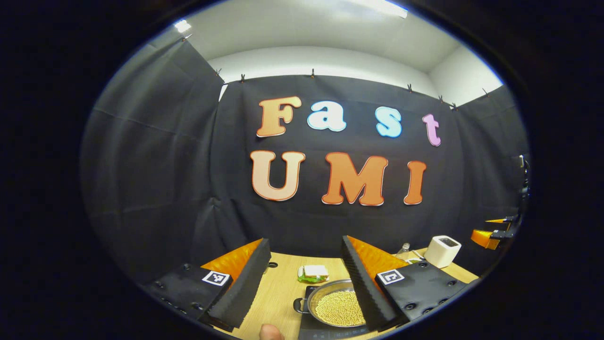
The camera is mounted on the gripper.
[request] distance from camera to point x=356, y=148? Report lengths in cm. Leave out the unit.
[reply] 78.2
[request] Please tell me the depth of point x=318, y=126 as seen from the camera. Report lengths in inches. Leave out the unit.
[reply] 32.4
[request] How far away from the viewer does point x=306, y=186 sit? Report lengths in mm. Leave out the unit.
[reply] 804
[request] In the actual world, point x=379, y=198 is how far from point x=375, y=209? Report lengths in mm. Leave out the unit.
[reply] 73
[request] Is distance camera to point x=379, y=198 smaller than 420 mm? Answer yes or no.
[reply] no
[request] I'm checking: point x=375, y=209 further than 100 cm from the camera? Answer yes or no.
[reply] no
